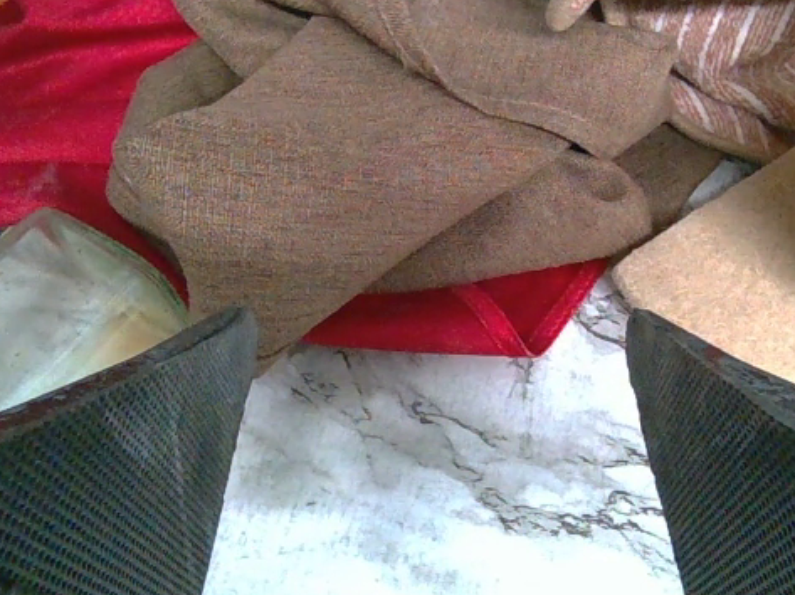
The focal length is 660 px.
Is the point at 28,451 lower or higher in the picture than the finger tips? lower
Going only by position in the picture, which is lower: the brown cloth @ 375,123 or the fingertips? the fingertips
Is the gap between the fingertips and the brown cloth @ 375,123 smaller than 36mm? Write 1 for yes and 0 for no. 0
